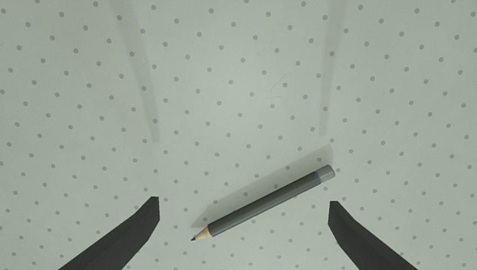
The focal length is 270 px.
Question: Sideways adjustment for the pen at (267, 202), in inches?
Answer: Right 0.6 in

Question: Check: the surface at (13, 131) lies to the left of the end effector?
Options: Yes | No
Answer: Yes

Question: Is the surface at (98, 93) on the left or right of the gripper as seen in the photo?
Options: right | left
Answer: left

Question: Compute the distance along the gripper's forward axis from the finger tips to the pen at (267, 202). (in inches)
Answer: 0.7 in

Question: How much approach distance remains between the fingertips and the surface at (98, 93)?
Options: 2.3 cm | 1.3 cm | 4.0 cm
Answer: 2.3 cm

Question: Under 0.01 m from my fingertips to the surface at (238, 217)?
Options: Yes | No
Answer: No

